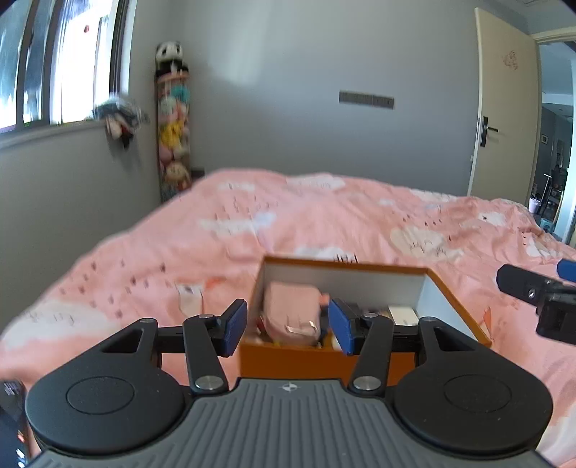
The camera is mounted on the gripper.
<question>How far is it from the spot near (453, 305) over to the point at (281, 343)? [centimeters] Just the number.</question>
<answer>26</answer>
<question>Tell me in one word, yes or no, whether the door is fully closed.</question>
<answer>No</answer>
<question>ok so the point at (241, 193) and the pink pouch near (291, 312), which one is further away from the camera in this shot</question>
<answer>point at (241, 193)</answer>
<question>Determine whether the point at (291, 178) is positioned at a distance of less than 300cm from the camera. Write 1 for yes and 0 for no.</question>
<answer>1</answer>
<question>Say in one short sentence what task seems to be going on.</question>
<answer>The gripper seems to be picking items out of, or placing them into, an open box on a bed.</answer>
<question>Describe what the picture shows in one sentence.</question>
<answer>A black gripper is in front of an open box holding a pink pouch and other items on a bed with a pink patterned cover, in a room with grey walls, a window and an open door.</answer>
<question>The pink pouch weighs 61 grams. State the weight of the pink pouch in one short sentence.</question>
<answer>The pink pouch weighs 61 grams.</answer>
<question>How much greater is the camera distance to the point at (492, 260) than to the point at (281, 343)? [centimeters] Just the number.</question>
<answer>27</answer>
